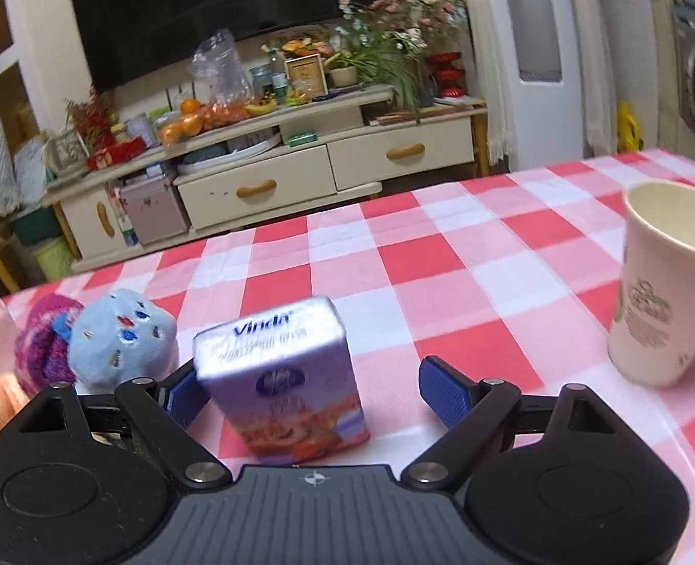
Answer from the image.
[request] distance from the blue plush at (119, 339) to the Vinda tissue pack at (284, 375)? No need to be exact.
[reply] 9 centimeters.
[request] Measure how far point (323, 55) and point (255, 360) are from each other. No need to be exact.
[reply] 139 centimeters.
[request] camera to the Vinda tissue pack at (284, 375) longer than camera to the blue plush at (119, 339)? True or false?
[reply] False.
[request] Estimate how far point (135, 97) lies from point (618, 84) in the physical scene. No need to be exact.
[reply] 189 centimeters.
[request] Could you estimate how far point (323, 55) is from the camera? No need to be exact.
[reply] 120 centimeters.
